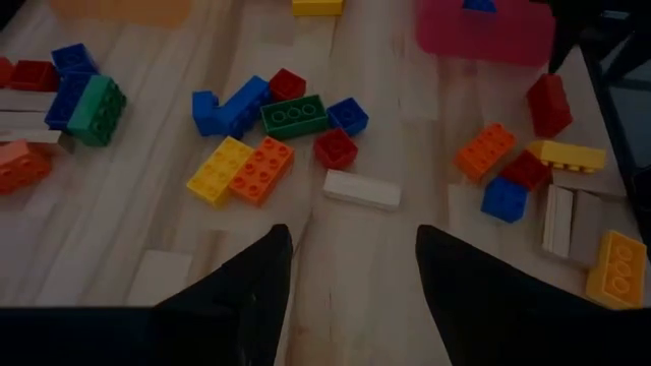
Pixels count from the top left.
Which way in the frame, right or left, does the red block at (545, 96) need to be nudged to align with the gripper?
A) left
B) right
A) left
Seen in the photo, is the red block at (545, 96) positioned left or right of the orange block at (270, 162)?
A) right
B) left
A) right
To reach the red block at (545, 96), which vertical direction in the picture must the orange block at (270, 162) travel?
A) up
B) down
A) up
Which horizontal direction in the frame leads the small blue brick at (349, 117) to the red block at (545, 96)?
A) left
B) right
B) right
